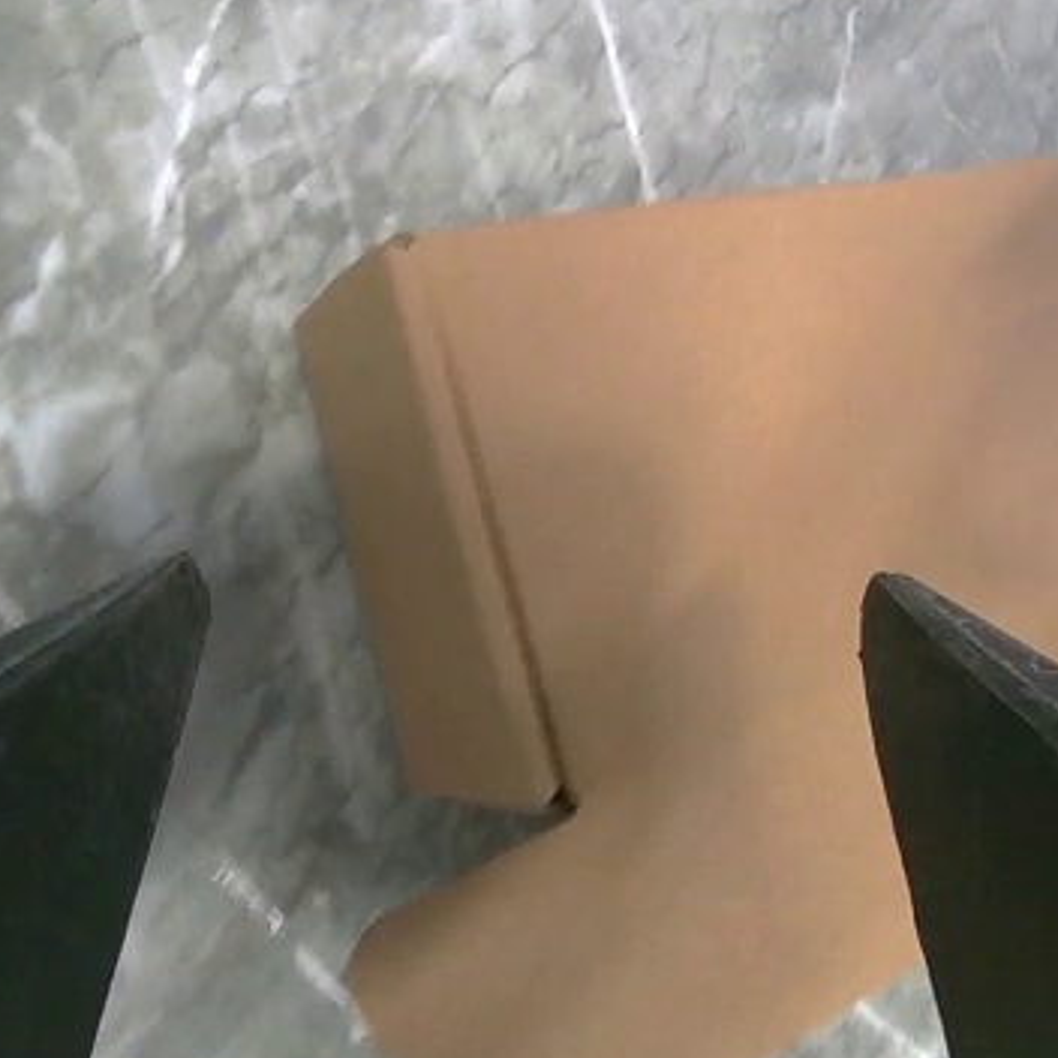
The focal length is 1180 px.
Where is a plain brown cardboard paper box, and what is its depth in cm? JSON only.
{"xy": [632, 440], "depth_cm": 19.6}
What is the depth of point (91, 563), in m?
0.200
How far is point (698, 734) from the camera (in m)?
0.190
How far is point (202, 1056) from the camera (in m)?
0.197
